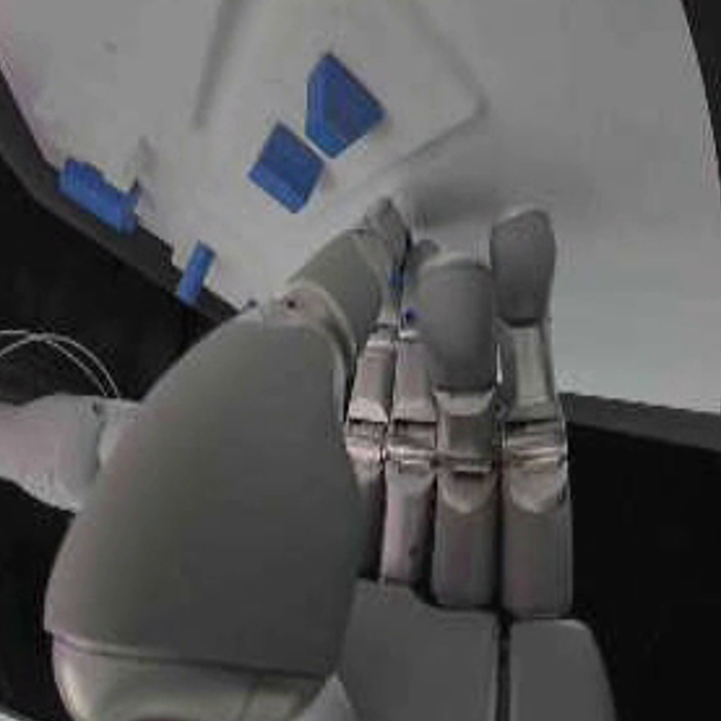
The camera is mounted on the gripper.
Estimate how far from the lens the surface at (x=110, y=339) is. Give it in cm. 82.5 cm
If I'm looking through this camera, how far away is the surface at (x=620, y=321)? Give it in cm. 12.5 cm
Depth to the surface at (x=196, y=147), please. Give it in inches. 5.8 in
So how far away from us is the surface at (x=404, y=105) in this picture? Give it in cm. 8.5 cm
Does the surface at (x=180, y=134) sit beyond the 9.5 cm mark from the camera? yes
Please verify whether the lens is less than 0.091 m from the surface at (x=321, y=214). no
